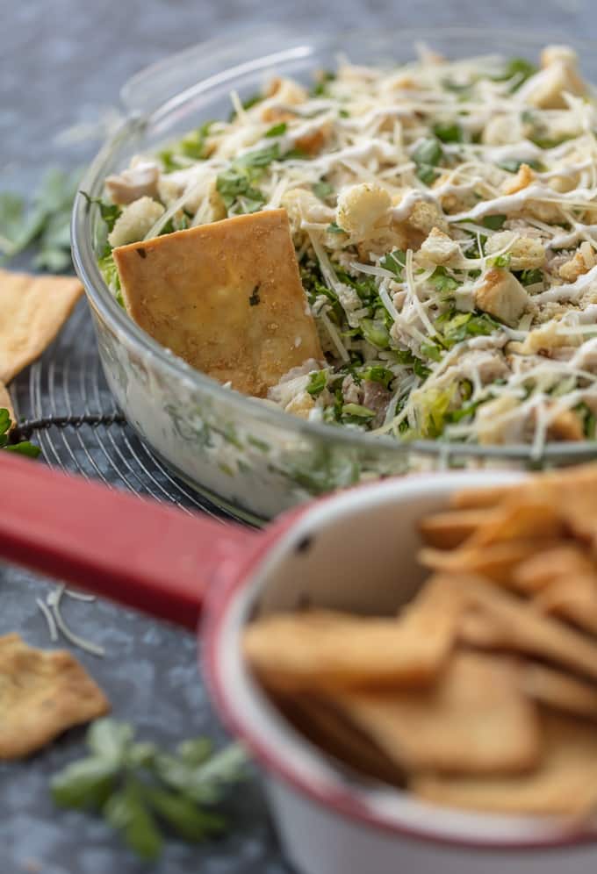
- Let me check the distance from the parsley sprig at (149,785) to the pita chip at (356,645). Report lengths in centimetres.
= 8.5
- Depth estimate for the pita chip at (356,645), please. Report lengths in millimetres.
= 368
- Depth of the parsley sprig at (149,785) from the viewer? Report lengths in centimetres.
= 42.3
